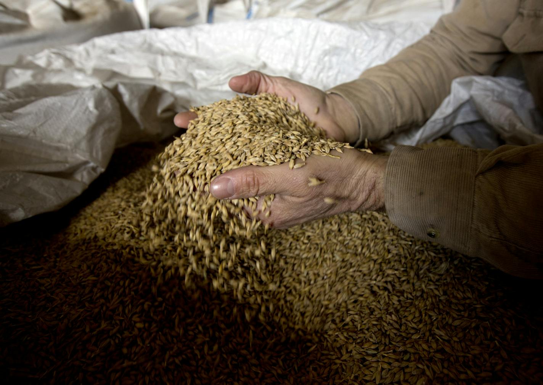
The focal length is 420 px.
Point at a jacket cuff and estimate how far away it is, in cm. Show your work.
Pixel: (432, 193)
Edges: (410, 146), (463, 253)
Size in pixels = sqrt((463 - 410)^2 + (253 - 146)^2) = 119 px
Real size ≈ 13.0 cm
Depth = focal length * real size / size in pixels = 420 * 13.0 / 119 = 45.9 cm
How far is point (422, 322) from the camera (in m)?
0.475
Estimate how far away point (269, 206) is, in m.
0.500
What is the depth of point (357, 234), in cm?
55.9
